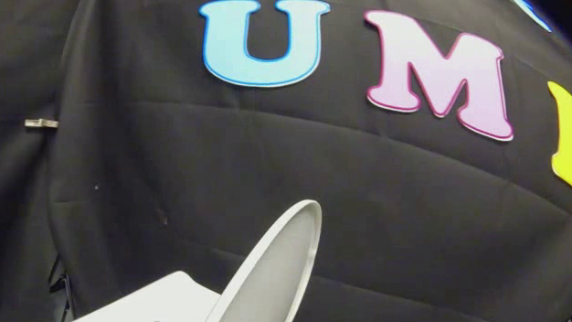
What's nearer the camera in this picture, the spot at x=165, y=152 or the spot at x=349, y=160?
spot at x=349, y=160
i need the depth for the spot at x=18, y=193
Use cm. Leave out the unit.
68.3
Find the depth of the spot at x=52, y=147. Use cm. Leave out the unit.
77.6
What's the distance to the spot at x=209, y=284 from the camera position, in cm? Leave out the unit.
75.0
